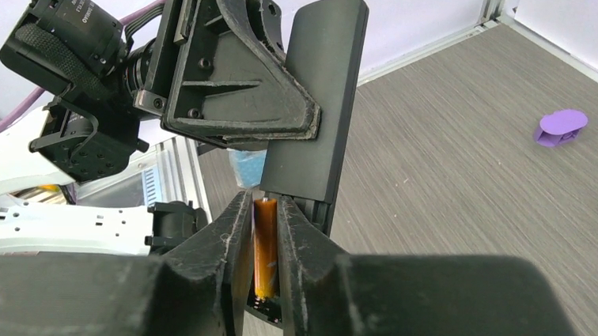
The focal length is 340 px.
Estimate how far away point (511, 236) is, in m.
0.48
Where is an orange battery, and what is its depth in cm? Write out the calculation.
Location: (264, 204)
Edges: (264, 198), (266, 298)
Size in pixels = √((266 − 264)² + (298 − 198)²) = 100 px
Physical size ≈ 4.2 cm
Distance from the camera = focal length × physical size / size in pixels = 340 × 4.2 / 100 = 14.3 cm
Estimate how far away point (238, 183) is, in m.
0.64
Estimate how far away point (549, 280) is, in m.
0.43
